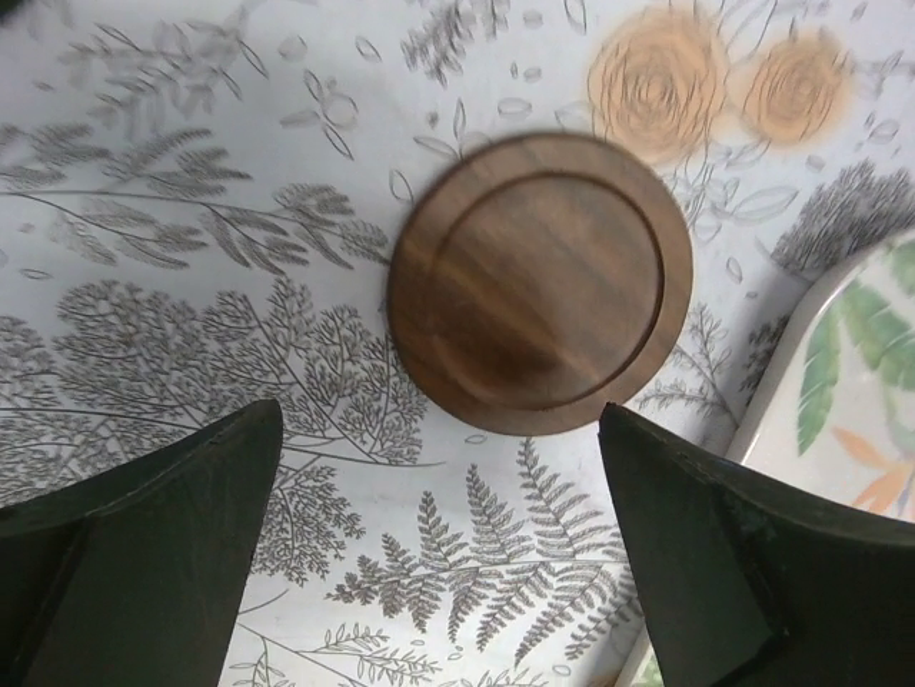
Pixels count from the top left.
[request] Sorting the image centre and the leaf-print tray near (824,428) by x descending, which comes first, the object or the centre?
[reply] The object
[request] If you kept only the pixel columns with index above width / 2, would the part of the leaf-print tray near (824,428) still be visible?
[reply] Yes
